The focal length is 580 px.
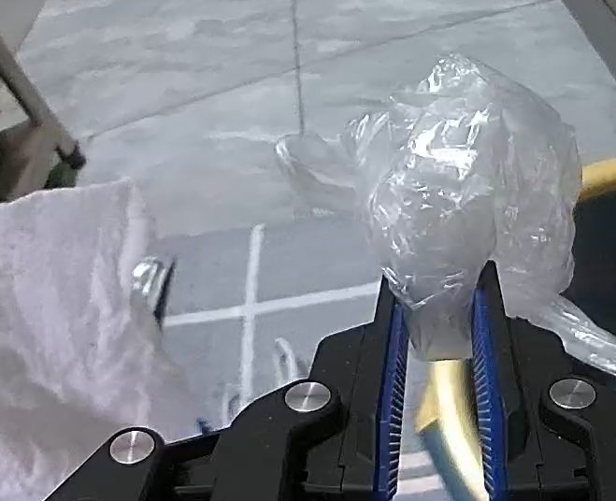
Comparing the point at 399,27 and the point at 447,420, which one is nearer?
the point at 447,420

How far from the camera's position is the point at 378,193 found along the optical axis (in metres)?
0.114

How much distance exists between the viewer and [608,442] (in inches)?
2.65

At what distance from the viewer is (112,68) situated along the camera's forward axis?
3.622 feet

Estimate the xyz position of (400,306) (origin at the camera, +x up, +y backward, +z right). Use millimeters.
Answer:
(-11, -112, 18)

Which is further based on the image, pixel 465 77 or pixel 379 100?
pixel 379 100

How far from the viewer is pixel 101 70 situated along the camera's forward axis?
1.114 m

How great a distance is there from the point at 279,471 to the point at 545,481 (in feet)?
0.114

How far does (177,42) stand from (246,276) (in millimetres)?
806

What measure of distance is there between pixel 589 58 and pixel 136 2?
3.378ft

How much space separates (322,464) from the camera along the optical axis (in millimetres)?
77

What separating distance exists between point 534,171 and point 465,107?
20mm

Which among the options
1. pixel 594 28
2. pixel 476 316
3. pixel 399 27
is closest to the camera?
pixel 476 316

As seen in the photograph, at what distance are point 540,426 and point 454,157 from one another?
54 mm

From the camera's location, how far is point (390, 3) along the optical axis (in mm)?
925

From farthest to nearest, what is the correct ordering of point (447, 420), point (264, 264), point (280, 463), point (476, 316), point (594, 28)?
point (594, 28) → point (264, 264) → point (447, 420) → point (476, 316) → point (280, 463)

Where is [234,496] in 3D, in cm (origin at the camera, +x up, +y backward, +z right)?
(-3.2, -6.9, -1.1)

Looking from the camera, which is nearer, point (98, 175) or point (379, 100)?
point (379, 100)

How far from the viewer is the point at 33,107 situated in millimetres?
835

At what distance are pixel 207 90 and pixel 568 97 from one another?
58.8cm

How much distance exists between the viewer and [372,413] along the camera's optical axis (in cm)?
8.3

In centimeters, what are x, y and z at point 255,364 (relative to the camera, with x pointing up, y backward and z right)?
(-7.6, -38.1, -3.7)

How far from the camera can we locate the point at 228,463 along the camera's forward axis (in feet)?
0.247
